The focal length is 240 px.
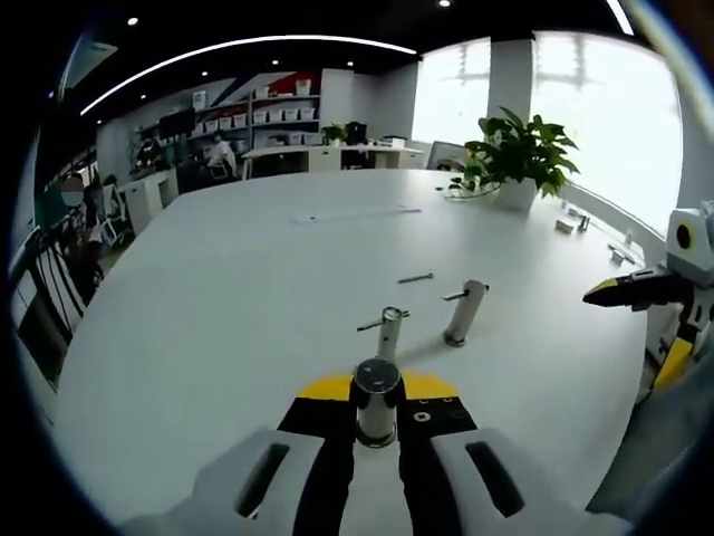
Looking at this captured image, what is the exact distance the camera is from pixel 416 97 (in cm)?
342.4

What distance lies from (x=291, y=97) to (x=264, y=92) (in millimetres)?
642

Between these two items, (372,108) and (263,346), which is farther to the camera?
(372,108)

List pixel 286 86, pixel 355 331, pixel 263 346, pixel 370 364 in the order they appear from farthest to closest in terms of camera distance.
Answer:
pixel 286 86 → pixel 355 331 → pixel 263 346 → pixel 370 364

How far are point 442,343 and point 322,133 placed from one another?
354.5 cm

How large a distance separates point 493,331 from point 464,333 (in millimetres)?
53

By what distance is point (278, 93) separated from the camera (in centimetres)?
375.7

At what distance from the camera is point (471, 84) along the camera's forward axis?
2327mm

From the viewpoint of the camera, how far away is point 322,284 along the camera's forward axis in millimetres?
283

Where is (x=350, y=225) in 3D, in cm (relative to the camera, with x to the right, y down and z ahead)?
(-4.2, -9.2, 44.4)

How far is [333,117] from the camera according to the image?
14.561ft

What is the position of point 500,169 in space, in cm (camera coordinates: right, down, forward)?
(40.8, -33.3, 62.5)

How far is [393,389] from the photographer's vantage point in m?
0.092

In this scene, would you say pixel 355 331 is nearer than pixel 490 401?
No

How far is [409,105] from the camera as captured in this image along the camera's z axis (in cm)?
365.5

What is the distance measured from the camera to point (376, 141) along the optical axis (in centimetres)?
345.7

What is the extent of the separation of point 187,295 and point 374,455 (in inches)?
11.16
